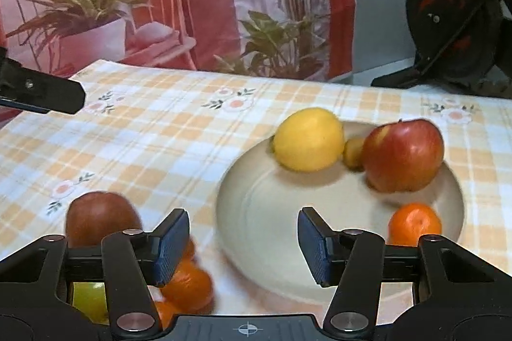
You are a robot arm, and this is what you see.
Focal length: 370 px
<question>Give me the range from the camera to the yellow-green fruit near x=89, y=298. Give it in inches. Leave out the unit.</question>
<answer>7.8</answer>
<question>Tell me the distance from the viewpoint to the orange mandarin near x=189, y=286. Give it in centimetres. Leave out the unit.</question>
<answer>21.4</answer>
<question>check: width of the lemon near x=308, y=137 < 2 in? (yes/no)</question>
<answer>no</answer>
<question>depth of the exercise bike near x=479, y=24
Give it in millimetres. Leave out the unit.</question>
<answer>999</answer>
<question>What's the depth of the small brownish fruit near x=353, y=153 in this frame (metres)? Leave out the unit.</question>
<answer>0.310</answer>
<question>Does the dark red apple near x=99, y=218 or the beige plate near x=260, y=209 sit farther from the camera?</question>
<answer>beige plate</answer>
